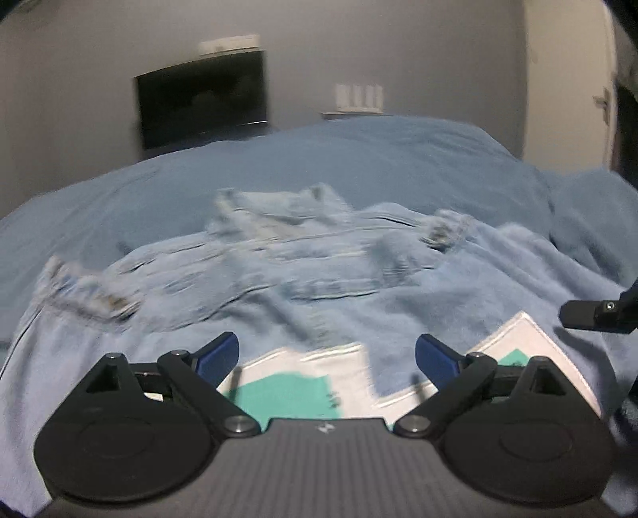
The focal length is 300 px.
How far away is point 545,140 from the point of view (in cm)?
208.0

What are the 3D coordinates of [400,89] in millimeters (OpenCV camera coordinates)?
(525, -1266, 1833)

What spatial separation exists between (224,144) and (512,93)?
2684 mm

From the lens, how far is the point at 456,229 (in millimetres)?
264

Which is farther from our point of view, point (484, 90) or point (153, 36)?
point (484, 90)

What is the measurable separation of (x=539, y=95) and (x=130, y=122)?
337.9 centimetres

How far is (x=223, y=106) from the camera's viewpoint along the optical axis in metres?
1.505

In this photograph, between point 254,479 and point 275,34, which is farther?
point 275,34

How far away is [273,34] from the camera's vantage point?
1.444m

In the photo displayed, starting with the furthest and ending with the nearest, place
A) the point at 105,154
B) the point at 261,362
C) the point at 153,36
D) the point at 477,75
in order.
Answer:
the point at 477,75, the point at 105,154, the point at 153,36, the point at 261,362

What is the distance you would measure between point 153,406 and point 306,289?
0.167 m

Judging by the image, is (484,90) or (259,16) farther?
(484,90)

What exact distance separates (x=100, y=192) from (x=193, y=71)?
1.190 meters

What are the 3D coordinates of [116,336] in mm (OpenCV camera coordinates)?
(-156, 52, 178)

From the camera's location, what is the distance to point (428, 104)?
1938mm

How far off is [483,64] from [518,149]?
944mm

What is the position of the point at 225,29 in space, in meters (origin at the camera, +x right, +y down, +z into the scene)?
(-0.628, -1.468, 1.342)

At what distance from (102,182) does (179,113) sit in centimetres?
101.6

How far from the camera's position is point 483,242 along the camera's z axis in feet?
0.790

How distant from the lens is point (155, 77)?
1.256 metres

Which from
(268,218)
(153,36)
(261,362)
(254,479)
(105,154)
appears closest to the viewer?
(254,479)

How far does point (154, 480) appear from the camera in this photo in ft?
0.126

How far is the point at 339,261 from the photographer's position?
0.833 ft
